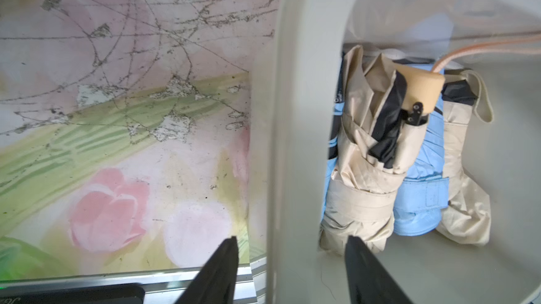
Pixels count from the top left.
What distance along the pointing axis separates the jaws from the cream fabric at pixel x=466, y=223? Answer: 100 mm.
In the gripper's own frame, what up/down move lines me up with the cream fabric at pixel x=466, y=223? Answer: Down 100 mm.
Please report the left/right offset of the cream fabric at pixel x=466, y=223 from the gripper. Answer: Right 193 mm.
